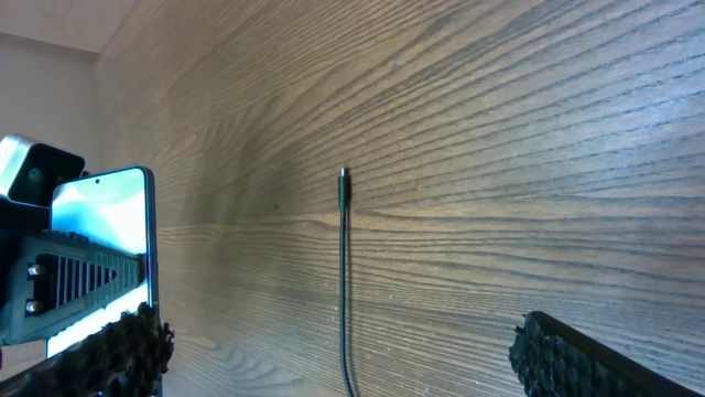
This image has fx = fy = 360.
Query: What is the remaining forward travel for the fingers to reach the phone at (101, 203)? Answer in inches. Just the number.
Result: 6
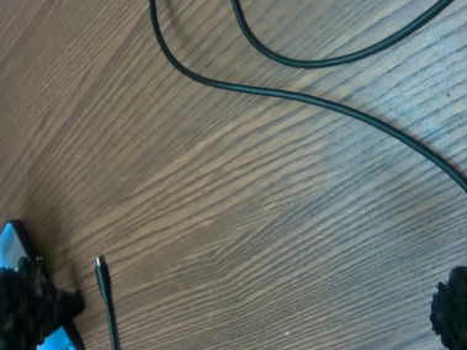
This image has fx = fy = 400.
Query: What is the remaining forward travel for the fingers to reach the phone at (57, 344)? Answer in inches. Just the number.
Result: 7
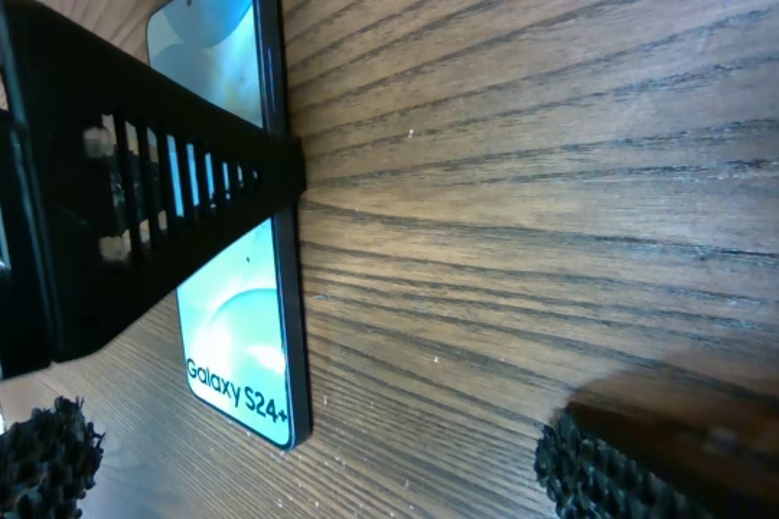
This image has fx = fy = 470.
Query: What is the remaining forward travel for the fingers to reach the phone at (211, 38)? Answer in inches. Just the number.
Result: 4
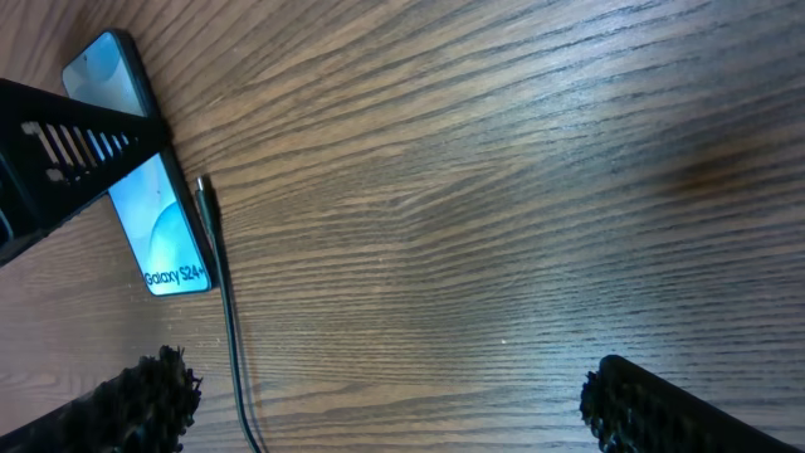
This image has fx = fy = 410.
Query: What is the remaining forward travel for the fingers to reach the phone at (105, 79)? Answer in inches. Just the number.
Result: 7
